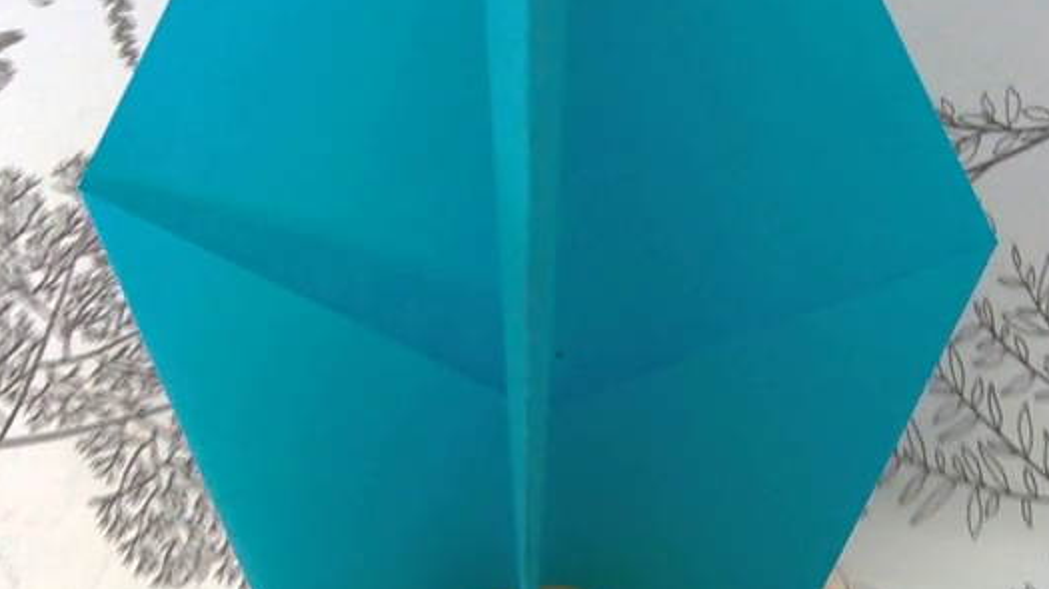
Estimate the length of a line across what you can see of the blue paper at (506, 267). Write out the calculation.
Actual size ≈ 9.5 cm
Edge pixels: (114, 267), (982, 267)
Size in pixels = 982 - 114 = 868 px
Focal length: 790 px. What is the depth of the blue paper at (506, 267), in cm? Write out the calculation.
Depth = focal length · actual size / size in pixels = 790 · 9.5 / 868 = 8.6 cm
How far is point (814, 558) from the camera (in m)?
0.095
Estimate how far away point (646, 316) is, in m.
0.083
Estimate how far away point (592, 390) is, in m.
0.083
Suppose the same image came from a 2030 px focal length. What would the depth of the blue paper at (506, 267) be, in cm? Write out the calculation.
Depth = focal length · actual size / size in pixels = 2030 · 9.5 / 868 = 22.2 cm
